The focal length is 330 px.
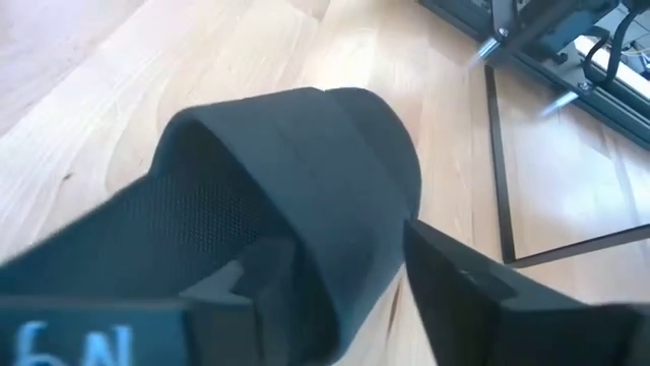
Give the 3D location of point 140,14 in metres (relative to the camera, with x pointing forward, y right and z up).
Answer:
(0.173, -0.097, 0.088)

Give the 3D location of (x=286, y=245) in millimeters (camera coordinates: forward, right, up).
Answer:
(82, -9, -16)

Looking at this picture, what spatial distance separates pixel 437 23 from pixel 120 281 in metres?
0.300

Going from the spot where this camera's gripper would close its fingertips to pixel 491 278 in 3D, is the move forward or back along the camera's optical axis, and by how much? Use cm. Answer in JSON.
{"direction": "back", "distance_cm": 4.3}

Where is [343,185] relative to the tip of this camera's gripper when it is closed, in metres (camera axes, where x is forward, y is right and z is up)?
(0.007, -0.003, 0.017)

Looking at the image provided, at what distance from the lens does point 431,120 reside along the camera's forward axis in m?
0.227

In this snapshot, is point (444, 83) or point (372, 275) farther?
point (444, 83)

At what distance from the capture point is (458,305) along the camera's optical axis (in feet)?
0.236

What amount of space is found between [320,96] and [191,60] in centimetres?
8.7

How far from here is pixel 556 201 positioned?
243mm

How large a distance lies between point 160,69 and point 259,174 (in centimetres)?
10.7

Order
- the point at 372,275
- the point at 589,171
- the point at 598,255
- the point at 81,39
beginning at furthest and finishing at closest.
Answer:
the point at 589,171 > the point at 598,255 > the point at 81,39 > the point at 372,275

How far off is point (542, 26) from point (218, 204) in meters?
0.311

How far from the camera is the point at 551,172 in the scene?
0.844 feet

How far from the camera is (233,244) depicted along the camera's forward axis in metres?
0.102

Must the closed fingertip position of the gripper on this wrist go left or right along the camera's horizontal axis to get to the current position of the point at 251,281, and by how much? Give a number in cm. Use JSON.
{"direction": "left", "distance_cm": 2.5}

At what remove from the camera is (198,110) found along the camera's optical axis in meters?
0.092

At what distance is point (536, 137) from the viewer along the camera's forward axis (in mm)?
271

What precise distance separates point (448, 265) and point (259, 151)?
60 mm

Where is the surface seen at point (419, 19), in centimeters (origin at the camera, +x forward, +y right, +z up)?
(27.9, 8.2, 13.7)

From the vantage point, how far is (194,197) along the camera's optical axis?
0.341ft

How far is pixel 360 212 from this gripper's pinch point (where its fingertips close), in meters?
0.010

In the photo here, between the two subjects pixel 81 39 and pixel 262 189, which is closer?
pixel 262 189

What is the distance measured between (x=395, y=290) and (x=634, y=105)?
0.364 meters

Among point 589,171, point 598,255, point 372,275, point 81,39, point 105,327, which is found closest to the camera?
point 105,327

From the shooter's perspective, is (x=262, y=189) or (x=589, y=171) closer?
(x=262, y=189)

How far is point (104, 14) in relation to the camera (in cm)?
16.5
